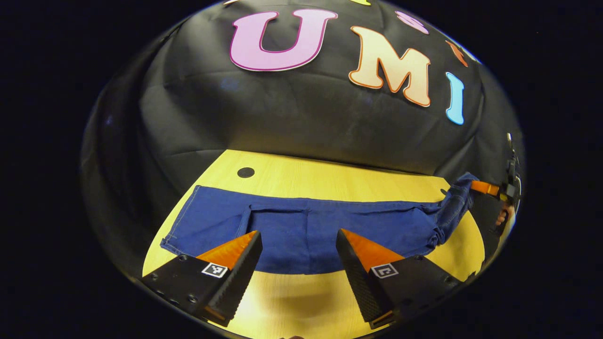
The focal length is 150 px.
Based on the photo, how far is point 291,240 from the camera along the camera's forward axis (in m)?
0.25

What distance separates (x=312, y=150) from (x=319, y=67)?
310mm

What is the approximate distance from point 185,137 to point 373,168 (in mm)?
757

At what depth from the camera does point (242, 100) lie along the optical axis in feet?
1.26

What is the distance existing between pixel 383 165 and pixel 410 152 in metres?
0.13

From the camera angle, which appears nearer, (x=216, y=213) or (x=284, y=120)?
(x=216, y=213)

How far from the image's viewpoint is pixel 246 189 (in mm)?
374

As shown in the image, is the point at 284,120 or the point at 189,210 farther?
the point at 284,120

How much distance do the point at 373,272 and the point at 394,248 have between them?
10.63 inches

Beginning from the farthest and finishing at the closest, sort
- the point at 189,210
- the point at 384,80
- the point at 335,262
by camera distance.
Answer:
the point at 384,80 → the point at 189,210 → the point at 335,262

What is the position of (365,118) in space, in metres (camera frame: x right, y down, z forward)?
(0.199, -0.190, 0.416)

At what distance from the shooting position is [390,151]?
1.595 feet

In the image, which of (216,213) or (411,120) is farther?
(411,120)

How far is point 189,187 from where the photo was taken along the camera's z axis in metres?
0.56

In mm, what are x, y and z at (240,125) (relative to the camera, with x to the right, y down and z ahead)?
(-201, -175, 443)

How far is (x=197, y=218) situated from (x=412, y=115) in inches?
28.33

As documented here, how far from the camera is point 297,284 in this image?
7.38 inches

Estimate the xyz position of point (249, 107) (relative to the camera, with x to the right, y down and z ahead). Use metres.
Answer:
(-0.160, -0.226, 0.402)

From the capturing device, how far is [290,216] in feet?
1.00

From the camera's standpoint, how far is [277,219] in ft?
0.97

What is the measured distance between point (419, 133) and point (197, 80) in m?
0.82

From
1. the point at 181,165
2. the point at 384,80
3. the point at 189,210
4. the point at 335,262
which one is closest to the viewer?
the point at 335,262

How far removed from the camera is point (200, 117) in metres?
0.41
